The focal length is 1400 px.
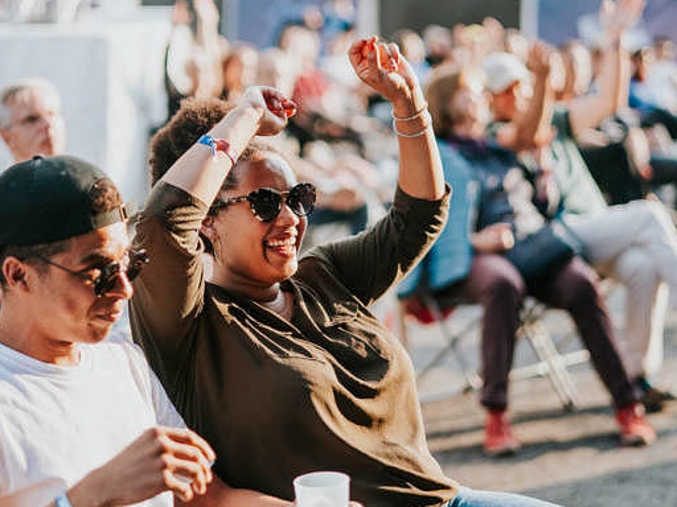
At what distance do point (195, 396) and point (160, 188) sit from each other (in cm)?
45

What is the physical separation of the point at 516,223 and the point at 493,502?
11.5 feet

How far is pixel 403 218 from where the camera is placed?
350cm

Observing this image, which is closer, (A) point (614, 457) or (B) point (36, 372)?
(B) point (36, 372)

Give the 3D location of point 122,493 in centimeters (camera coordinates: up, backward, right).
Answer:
(-37, -215, -33)

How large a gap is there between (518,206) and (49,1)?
636 centimetres

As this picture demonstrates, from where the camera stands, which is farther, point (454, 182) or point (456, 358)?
point (456, 358)

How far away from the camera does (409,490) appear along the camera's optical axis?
9.90 feet

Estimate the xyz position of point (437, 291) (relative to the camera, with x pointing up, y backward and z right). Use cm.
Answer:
(-17, -632, 44)

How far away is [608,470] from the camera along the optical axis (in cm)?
578

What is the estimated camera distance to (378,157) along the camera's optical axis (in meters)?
11.0

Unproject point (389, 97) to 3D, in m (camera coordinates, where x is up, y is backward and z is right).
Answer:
(0.38, -3.41, 0.12)

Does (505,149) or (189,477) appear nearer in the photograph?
(189,477)

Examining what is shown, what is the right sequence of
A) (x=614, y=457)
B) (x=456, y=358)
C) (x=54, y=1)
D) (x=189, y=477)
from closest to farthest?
(x=189, y=477)
(x=614, y=457)
(x=456, y=358)
(x=54, y=1)

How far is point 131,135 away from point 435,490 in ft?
25.6

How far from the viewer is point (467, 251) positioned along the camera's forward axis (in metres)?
6.24

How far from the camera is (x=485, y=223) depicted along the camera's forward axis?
6539 millimetres

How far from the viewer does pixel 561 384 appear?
267 inches

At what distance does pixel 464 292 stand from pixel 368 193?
1.92 m

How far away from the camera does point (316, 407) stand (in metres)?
2.89

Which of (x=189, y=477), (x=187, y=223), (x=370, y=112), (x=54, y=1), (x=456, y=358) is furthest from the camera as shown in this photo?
(x=370, y=112)

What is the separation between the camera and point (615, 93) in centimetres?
738

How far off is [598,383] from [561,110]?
1.42 m
